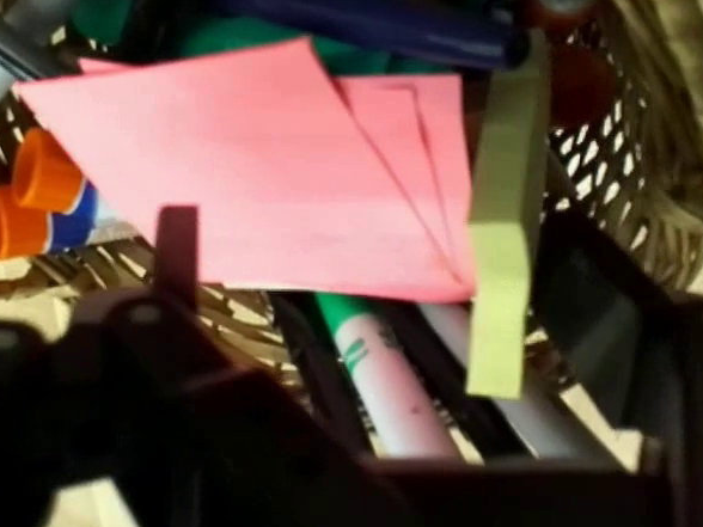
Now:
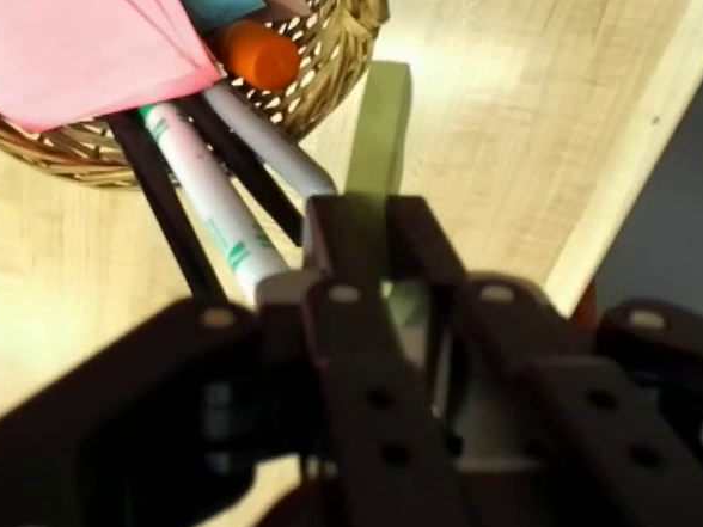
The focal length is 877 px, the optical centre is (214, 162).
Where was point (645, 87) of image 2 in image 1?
out of view
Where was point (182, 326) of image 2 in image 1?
on the gripper
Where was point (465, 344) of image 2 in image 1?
on the gripper
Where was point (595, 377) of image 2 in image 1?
on the gripper
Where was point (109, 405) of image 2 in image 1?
on the gripper
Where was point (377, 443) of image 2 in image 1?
on the gripper
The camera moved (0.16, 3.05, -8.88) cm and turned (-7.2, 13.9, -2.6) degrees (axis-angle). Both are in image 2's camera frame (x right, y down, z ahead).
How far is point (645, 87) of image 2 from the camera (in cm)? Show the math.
Same point in image 1: out of view, so can't triangulate
Depth by eye ≈ 39.2 cm
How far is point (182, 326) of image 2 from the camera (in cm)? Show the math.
Same point in image 1: it moves with the camera, so can't triangulate
Depth by eye ≈ 11.6 cm
